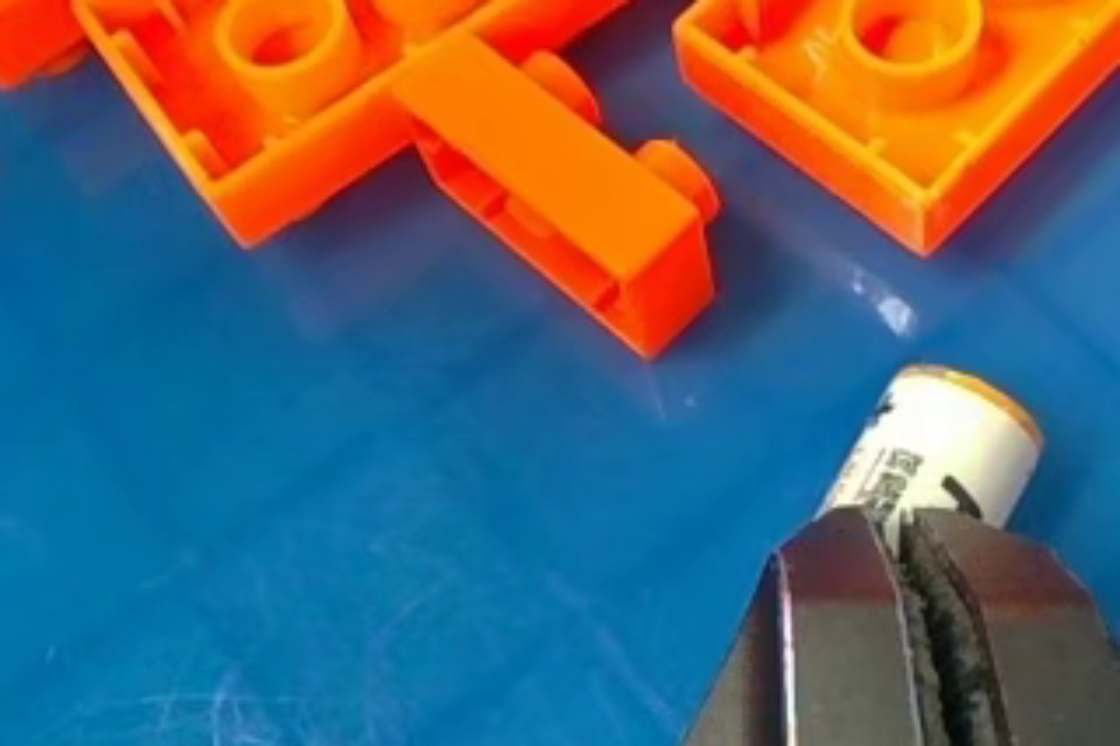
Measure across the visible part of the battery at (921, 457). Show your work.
True size ≈ 1.5 cm
Endpoints: (865, 429), (1015, 504)
Apparent size = √((1015 - 865)² + (504 - 429)²) = 168 px
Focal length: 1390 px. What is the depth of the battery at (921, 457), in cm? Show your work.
Depth = focal length × true size / apparent size = 1390 × 1.5 / 168 = 12.4 cm
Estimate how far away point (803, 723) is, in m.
0.070
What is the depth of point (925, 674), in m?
0.075
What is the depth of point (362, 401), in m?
0.135
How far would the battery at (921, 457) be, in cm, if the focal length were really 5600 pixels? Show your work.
Depth = focal length × true size / apparent size = 5600 × 1.5 / 168 = 50.0 cm
